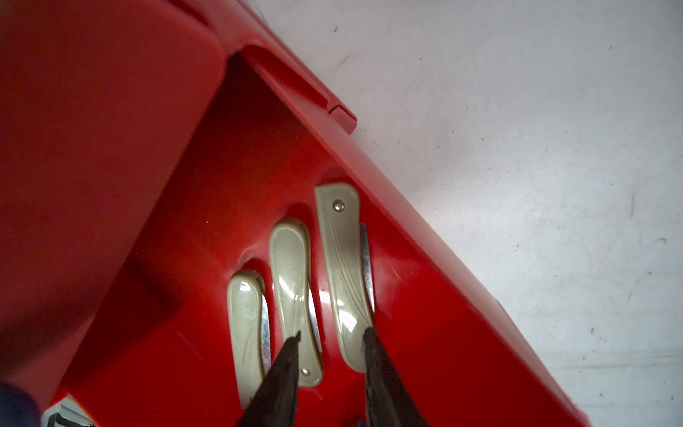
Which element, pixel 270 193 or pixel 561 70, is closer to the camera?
pixel 270 193

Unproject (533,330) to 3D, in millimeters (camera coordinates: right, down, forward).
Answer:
(154, 84, 184)

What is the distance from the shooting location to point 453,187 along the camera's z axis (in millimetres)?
179

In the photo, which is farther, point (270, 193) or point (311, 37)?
point (311, 37)

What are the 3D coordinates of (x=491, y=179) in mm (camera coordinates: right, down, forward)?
(114, -22, 171)

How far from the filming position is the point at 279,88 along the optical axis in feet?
0.198

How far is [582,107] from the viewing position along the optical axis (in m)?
0.150

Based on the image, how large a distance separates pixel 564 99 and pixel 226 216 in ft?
0.726

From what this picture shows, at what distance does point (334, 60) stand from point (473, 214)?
0.151 meters

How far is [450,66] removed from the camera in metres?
0.164

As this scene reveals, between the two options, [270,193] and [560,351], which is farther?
[560,351]

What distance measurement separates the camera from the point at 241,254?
0.144m

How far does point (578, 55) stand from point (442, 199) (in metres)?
0.110

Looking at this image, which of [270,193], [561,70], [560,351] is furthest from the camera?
[560,351]

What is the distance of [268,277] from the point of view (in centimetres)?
14.2

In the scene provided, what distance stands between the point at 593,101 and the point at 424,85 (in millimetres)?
101

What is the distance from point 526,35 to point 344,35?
0.391 feet

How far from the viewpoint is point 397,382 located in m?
0.070

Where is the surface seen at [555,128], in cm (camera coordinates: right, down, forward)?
(14.6, -5.2, 15.6)

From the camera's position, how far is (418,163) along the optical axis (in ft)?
0.598

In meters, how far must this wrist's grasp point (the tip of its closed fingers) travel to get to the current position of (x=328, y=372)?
0.068

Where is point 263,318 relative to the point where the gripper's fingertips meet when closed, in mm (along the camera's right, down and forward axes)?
(-43, 9, 50)

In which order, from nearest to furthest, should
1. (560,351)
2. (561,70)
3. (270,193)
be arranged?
1. (270,193)
2. (561,70)
3. (560,351)

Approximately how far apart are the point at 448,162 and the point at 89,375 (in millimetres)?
250

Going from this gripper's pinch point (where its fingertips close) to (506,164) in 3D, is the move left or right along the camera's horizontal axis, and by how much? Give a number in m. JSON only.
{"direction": "right", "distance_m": 0.120}

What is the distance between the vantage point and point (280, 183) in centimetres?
12.7

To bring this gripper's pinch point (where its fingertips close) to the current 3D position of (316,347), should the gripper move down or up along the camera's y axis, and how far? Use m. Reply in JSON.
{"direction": "down", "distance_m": 0.022}
